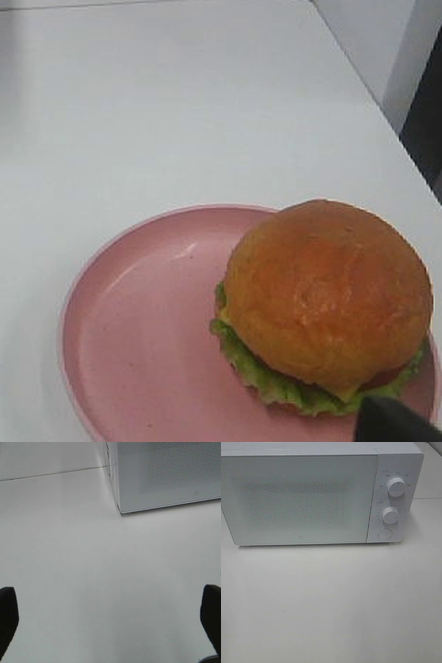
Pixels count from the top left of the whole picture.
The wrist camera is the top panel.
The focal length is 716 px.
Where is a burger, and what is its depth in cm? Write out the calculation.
Position in the image: (325, 298)
Endpoints: (215, 293), (428, 323)
Apparent size = √((428 − 215)² + (323 − 293)²) = 215 px
Physical size ≈ 10.3 cm
Depth = focal length × physical size / apparent size = 716 × 10.3 / 215 = 34.3 cm
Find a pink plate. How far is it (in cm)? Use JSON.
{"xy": [150, 380], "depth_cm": 38.5}
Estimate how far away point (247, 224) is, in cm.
44.3
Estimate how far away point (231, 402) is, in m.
0.376
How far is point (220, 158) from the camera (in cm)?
51.7
